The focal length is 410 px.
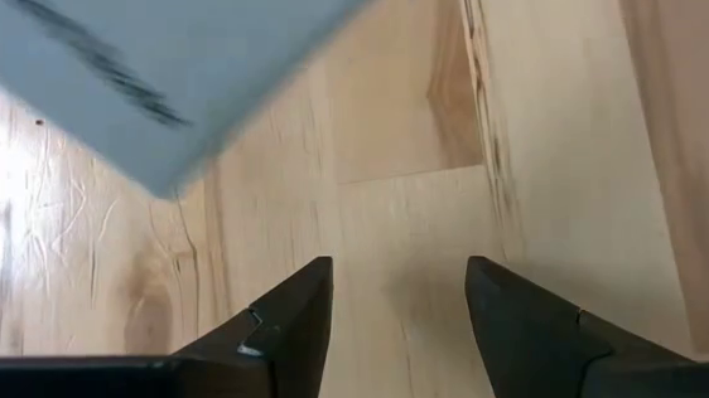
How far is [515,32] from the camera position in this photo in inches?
4.62

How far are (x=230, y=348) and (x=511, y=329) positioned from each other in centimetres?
5.1

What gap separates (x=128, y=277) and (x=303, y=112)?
7.7cm

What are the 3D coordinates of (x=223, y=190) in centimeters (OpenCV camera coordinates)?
(-4.1, -0.3, 13.0)

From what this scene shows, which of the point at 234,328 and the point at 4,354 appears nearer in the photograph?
the point at 234,328

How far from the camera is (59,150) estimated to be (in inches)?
5.75

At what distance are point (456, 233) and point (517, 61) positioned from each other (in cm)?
5.3

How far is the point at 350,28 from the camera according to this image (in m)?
0.129

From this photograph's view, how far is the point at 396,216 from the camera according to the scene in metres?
0.117

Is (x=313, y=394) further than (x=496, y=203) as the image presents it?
No

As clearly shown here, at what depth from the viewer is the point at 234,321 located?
71mm

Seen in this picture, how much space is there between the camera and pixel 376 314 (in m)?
0.114

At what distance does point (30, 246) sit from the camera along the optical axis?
143mm

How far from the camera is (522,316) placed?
7.2 cm

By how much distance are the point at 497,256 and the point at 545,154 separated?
3.1 centimetres

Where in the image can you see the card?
[154, 53]

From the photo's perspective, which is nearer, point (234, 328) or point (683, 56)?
point (234, 328)

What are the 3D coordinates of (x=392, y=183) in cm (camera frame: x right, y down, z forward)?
(1.1, -0.5, 11.9)
